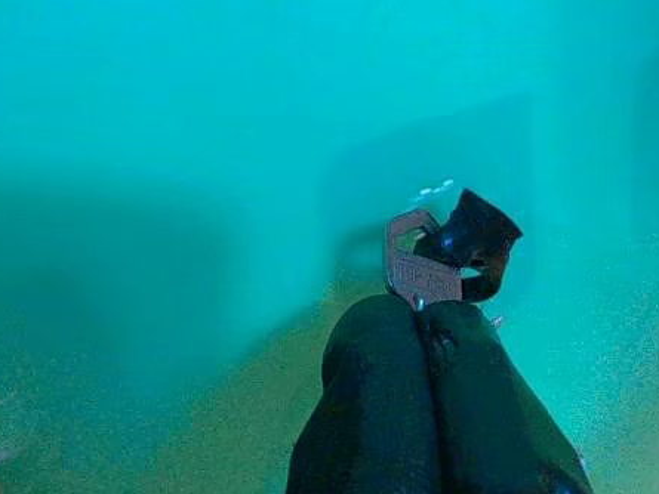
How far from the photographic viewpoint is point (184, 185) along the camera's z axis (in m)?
0.097

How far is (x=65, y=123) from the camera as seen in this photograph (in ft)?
0.285

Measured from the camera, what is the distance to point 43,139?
86 mm

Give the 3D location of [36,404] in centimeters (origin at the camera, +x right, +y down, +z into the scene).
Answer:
(-4.6, 2.5, 9.7)

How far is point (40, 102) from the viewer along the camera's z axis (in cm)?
8.5

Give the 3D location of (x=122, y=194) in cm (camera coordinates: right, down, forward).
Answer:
(-3.1, -0.8, 9.4)

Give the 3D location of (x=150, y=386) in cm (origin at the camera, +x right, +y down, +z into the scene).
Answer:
(-3.1, 2.4, 10.5)

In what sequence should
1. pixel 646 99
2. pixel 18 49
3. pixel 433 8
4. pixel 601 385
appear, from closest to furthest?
pixel 18 49
pixel 433 8
pixel 646 99
pixel 601 385

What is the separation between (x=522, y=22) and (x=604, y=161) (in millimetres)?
43

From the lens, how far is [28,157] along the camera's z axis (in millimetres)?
86

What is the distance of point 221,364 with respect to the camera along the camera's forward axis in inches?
4.34

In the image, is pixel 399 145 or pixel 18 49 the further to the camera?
pixel 399 145

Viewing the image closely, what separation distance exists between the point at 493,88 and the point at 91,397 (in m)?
0.092

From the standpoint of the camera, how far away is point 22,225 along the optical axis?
0.089 metres

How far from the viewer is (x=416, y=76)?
10.9cm

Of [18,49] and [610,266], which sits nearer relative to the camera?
[18,49]

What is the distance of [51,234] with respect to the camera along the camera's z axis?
0.091 m

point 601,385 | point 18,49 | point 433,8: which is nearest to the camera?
point 18,49

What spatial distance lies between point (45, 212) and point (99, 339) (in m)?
0.022

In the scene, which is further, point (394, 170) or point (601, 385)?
point (601, 385)

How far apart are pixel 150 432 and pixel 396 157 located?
0.067 meters

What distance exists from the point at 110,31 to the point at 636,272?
0.141m
